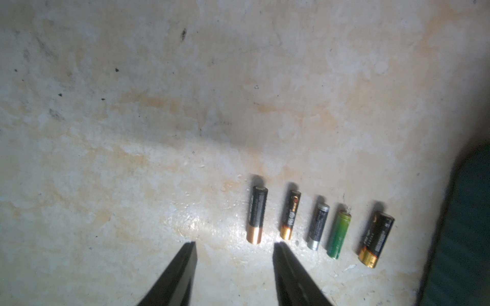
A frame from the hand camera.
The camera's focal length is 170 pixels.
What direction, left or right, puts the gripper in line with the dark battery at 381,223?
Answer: Horizontally, the dark battery at 381,223 is offset from the gripper to the right.
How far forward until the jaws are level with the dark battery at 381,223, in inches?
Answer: The fingertips would come level with the dark battery at 381,223 after a forward move of 1.9in.
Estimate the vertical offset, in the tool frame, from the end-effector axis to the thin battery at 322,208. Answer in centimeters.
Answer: For the arm to point straight at the thin battery at 322,208, its up/down shift in the end effector's frame is 2.4cm down.
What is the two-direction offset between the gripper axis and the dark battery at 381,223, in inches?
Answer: The sideways and vertical offset from the gripper's axis to the dark battery at 381,223 is 5.1in to the right and 1.4in down.
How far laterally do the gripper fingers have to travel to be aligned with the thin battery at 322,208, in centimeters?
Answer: The left/right displacement of the thin battery at 322,208 relative to the tool tip is 7.5cm to the right.
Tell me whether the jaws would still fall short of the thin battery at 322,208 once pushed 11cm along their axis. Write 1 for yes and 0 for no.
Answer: 0
